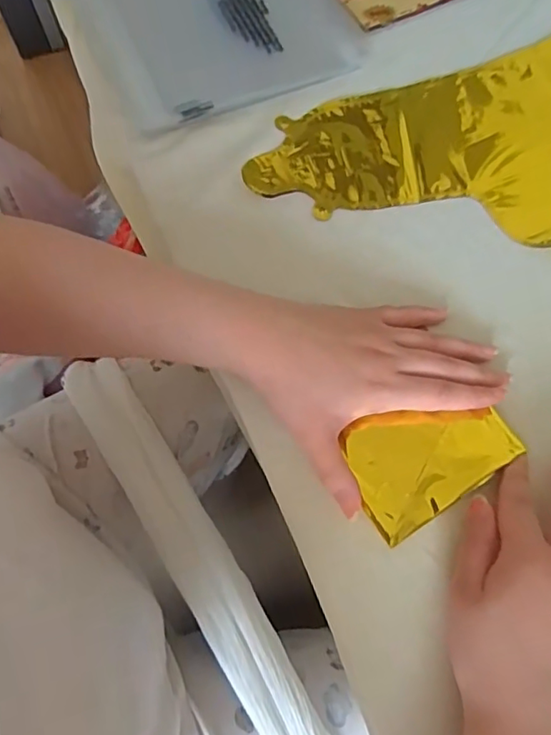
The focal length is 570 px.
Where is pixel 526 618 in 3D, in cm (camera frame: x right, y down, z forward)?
(12.7, 12.5, 27.4)

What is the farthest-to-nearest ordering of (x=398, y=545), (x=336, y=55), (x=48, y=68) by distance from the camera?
(x=48, y=68)
(x=336, y=55)
(x=398, y=545)

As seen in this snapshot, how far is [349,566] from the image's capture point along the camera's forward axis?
0.356 meters

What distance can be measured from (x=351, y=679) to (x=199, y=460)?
1.005ft

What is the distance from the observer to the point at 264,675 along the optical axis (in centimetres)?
47.4

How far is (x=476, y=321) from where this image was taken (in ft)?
1.323

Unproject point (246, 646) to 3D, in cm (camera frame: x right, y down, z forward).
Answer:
(-2.3, 24.2, 48.5)

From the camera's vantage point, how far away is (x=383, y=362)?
359mm

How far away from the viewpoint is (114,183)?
47.3 cm

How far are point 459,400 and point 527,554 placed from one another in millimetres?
103

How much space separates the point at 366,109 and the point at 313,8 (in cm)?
12.4

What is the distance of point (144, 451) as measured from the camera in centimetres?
56.7

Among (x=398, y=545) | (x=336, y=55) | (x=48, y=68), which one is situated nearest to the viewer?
(x=398, y=545)

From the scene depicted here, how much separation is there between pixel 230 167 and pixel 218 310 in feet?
0.522

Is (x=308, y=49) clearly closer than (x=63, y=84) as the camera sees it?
Yes

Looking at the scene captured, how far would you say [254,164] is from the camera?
1.522 feet

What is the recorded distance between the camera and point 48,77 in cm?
167.2

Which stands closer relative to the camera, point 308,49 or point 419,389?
point 419,389

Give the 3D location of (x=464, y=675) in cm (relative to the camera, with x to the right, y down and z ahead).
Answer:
(9.7, 15.6, 27.8)

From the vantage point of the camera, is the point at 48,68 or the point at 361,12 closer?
the point at 361,12

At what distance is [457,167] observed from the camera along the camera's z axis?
45.0 cm

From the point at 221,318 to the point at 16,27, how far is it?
166.9 centimetres

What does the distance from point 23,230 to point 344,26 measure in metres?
0.351
